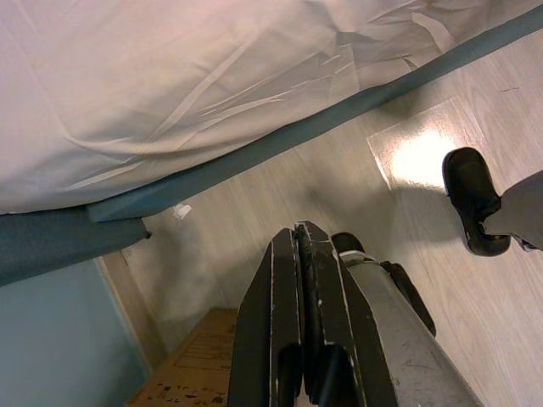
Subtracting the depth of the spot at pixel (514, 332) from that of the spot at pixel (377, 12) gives -0.317 metres.
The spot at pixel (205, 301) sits 0.719 metres from the camera.
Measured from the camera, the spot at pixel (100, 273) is 0.706 metres away.
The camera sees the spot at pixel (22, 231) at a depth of 0.431 metres.
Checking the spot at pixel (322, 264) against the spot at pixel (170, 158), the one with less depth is the spot at pixel (322, 264).
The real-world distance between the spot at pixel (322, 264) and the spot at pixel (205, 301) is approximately 0.690 metres.
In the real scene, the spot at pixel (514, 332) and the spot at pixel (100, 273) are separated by 0.803 metres, point to point.
